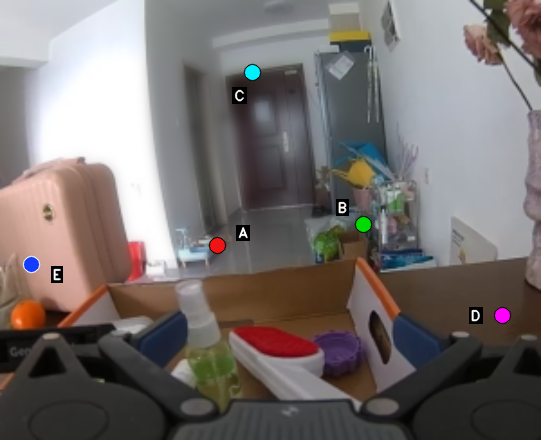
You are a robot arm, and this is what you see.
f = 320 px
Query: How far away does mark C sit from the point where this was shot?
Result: 449 centimetres.
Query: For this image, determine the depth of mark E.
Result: 43 centimetres.
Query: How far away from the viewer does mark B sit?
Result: 249 centimetres.
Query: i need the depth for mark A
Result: 323 centimetres.
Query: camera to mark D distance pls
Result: 29 centimetres.
